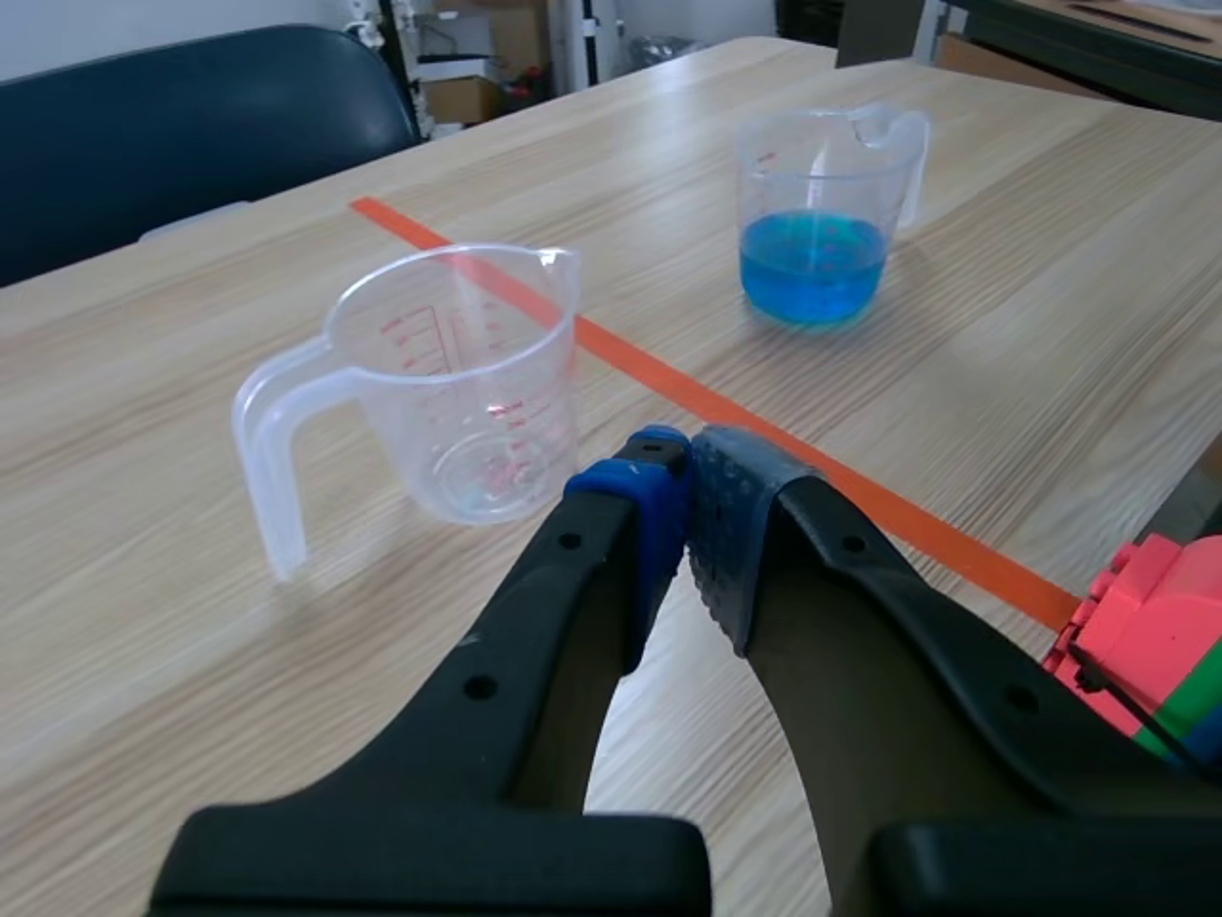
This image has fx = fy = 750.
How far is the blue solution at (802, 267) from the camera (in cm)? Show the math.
Physical span ≈ 7.2 cm
Opposite edges: (741, 267), (883, 267)
Span in the image = 883 - 741 = 142 px
Depth = focal length · physical span / span in the image = 750 · 7.2 / 142 = 38.0 cm
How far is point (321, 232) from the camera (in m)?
0.528
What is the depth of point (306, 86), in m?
0.692
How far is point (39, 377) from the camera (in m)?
0.413
